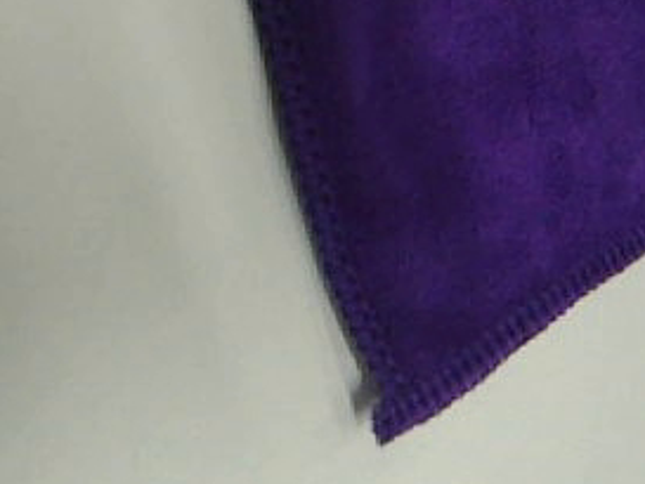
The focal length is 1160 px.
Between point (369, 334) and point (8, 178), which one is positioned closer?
point (8, 178)

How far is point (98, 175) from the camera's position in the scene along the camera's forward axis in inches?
5.49

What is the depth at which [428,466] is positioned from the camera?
0.603ft

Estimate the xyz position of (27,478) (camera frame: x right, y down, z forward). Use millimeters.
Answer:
(-34, 27, 141)

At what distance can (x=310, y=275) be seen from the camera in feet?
0.533

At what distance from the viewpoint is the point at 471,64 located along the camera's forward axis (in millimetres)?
173

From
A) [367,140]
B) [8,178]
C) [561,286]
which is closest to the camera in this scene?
[8,178]

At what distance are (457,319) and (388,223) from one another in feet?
0.071

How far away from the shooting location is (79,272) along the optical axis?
14.0 centimetres

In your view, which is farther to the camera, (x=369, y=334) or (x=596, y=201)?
(x=596, y=201)

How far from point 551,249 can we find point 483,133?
2.6cm

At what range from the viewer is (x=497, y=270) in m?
0.183

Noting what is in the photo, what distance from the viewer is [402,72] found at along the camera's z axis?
16.4 cm

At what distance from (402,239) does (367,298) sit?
0.010 meters

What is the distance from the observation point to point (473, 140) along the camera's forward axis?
0.176 metres

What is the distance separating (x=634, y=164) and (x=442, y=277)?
48 mm

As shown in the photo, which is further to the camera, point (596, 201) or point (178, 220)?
point (596, 201)

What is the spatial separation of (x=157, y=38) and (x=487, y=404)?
8.5 centimetres

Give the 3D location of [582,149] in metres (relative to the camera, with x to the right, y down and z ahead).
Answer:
(0.043, -0.015, 0.192)

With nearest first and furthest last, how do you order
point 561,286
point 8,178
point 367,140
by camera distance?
point 8,178
point 367,140
point 561,286

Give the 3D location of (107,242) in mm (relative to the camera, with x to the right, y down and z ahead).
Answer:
(-26, 0, 142)

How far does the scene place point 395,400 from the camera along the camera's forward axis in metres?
0.173

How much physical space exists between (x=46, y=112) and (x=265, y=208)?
0.034 meters
